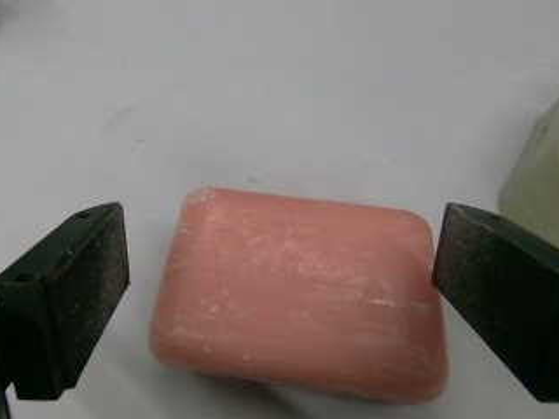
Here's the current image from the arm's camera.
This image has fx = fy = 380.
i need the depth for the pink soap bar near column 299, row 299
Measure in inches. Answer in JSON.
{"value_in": 3.9}

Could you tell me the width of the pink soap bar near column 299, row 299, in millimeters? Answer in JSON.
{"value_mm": 51}

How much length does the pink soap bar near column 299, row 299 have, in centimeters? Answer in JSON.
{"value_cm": 7.5}

